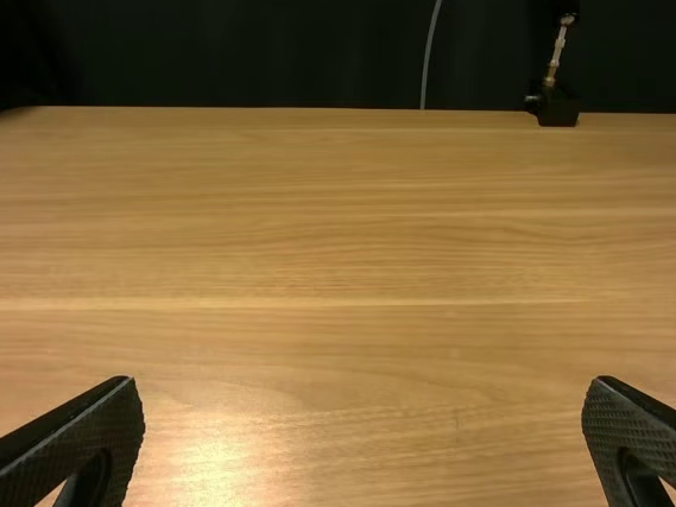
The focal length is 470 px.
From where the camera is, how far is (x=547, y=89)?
56.2cm

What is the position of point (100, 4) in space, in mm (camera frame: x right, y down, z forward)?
(-289, -304, 566)

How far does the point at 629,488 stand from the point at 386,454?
0.585 ft

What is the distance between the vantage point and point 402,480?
222 millimetres

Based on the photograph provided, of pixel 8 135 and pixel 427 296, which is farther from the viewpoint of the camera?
pixel 8 135

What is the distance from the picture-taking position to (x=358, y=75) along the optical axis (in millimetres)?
609

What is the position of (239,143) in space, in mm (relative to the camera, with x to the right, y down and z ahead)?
(-108, -121, 511)

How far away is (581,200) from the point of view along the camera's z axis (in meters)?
0.421

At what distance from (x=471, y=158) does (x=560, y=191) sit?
3.85 inches

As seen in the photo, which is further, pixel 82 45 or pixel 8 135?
pixel 82 45

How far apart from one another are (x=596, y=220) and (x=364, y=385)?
0.268 metres

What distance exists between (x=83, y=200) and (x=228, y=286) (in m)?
0.188

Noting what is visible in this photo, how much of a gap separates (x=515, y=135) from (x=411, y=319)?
1.082ft

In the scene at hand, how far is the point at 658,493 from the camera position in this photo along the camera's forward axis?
0.063 metres

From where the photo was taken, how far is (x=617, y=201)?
419 mm

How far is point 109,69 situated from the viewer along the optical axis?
0.610 meters

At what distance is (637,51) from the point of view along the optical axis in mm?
631

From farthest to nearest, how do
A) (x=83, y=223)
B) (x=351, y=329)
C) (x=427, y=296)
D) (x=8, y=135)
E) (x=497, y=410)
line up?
(x=8, y=135) → (x=83, y=223) → (x=427, y=296) → (x=351, y=329) → (x=497, y=410)

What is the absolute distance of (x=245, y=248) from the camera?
0.363 m

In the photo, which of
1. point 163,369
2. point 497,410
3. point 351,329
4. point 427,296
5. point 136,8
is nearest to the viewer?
point 497,410

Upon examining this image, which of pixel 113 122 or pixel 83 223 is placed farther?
pixel 113 122

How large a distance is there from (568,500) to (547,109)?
0.463m

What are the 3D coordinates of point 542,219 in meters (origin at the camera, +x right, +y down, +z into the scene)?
(0.178, -0.030, 0.396)
